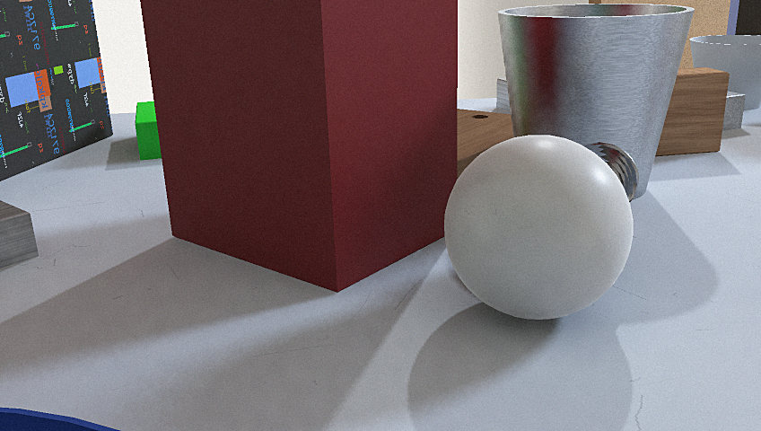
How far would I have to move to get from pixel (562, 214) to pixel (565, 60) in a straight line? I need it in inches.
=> 4.7 inches
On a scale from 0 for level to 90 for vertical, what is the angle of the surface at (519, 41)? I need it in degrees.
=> 81 degrees
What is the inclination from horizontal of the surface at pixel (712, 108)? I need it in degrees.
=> 90 degrees
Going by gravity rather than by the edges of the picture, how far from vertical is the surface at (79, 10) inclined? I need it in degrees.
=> 0 degrees
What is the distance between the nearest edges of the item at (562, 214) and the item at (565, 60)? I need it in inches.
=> 1.5 inches
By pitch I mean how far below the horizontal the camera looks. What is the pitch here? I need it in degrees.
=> 19 degrees
